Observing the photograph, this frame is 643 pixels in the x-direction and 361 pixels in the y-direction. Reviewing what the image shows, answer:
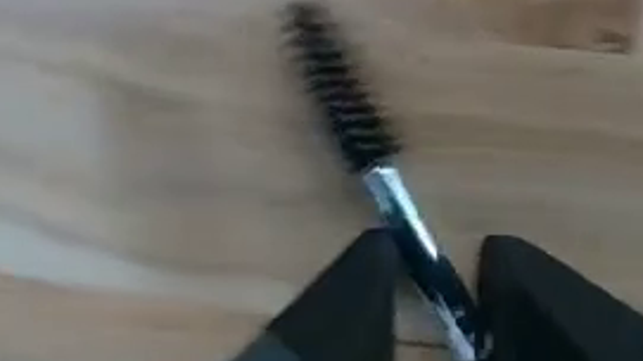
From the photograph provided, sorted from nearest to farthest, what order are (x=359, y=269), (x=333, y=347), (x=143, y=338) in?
(x=333, y=347) → (x=359, y=269) → (x=143, y=338)

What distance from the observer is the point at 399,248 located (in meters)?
0.10

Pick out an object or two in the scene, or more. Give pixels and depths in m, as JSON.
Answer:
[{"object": "spoolie brush", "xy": [340, 100], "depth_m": 0.097}]

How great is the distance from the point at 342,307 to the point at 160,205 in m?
0.04

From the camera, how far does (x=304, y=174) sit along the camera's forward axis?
103 mm

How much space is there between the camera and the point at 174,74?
10.4cm

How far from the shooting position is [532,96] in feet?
0.30

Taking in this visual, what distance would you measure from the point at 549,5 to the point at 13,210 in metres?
0.08

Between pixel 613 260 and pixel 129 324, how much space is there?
2.69 inches

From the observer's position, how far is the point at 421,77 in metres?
0.10

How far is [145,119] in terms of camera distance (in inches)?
4.19

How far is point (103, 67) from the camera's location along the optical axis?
106mm

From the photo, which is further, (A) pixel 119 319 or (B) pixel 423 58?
(A) pixel 119 319

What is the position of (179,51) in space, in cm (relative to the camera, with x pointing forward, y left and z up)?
(10.3, 1.9, 1.7)

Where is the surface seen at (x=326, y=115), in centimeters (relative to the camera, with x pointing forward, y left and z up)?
(9.8, -0.1, 0.8)

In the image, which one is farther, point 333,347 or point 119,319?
point 119,319

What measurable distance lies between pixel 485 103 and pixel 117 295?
0.06 m

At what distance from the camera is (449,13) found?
0.09 meters
